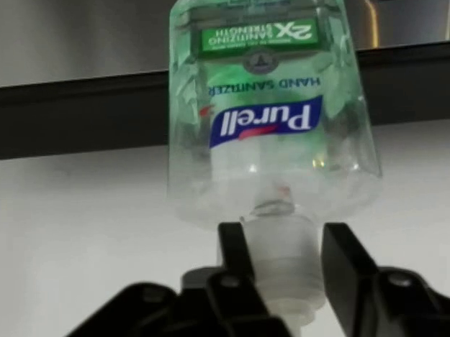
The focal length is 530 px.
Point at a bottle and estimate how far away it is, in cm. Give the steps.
Pixel: (268, 93)
Opposite edges: (169, 157), (377, 157)
Apparent span = 377 - 169 = 208 px
Real span ≈ 7.0 cm
Depth = focal length * real span / apparent span = 530 * 7.0 / 208 = 17.8 cm
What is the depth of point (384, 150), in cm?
38.0
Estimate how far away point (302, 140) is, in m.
0.170
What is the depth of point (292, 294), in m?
0.158
